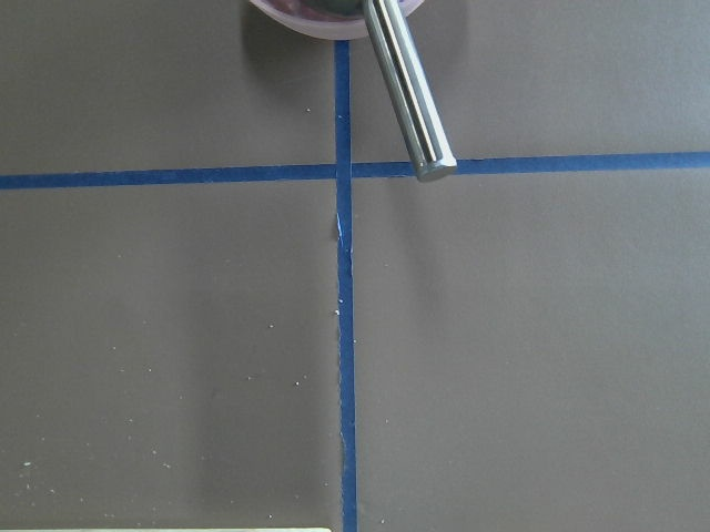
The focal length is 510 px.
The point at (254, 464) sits 14.0 inches from the camera.
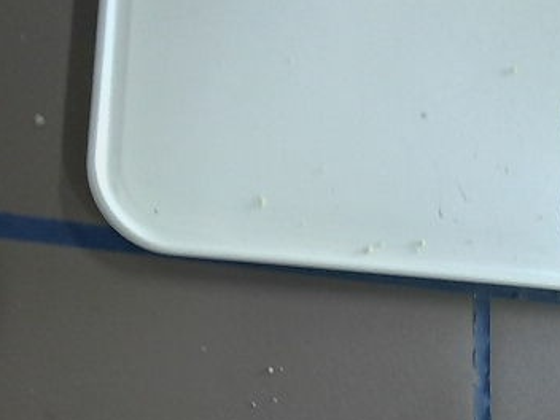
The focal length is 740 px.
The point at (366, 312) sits 12.8 inches from the camera.
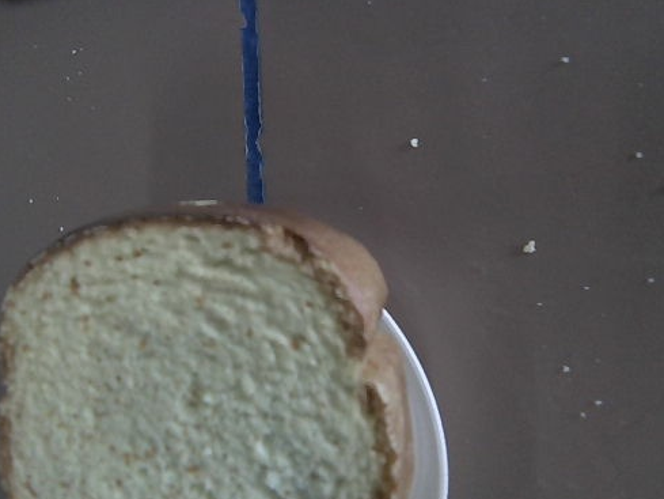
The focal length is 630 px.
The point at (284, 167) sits 12.1 inches from the camera.
